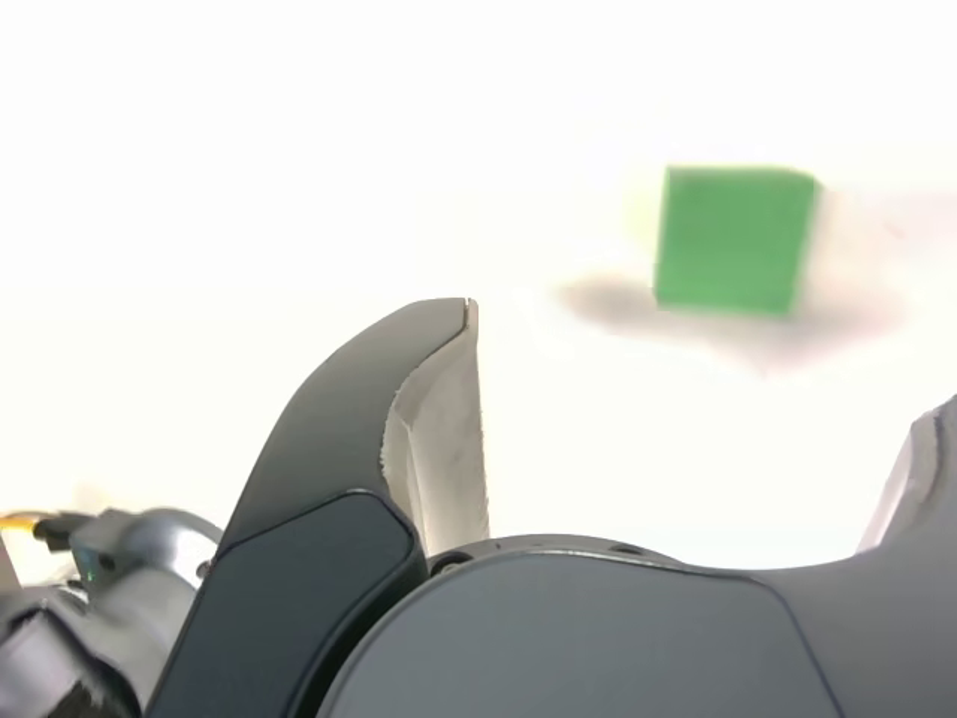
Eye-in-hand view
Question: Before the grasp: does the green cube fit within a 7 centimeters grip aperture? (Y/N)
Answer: Y

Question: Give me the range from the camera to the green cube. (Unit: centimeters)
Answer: 21.0 centimeters, roughly.

